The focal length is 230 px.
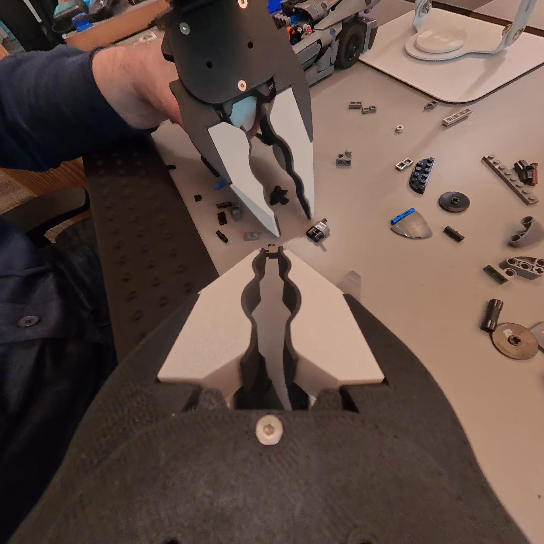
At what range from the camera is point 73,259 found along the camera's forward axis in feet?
1.18

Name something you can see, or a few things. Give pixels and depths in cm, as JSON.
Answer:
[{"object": "partly built car", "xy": [323, 38], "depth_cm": 29.5}, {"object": "white board", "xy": [471, 85], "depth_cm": 27.2}, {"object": "small assembly", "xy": [318, 231], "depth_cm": 21.5}]

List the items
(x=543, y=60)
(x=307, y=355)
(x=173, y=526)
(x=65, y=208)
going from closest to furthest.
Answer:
(x=173, y=526) < (x=307, y=355) < (x=543, y=60) < (x=65, y=208)

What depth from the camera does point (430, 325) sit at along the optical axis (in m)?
0.17

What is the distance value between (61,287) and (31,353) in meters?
0.09

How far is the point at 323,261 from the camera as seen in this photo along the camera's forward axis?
20.7 centimetres

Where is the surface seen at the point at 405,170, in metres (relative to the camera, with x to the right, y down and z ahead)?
(0.139, -0.106, 0.237)

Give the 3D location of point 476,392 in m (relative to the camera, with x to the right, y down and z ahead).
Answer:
(0.132, 0.078, 0.147)

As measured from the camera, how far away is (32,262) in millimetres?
256

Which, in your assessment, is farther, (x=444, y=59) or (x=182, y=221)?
(x=444, y=59)

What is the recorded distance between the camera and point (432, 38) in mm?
314

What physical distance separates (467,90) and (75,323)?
0.52 meters

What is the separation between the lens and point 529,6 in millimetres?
245

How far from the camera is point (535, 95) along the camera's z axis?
25.2cm

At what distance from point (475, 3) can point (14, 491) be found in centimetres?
83.9

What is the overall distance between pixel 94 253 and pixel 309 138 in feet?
1.24

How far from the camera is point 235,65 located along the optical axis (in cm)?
15.4

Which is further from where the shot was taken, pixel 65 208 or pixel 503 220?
pixel 65 208
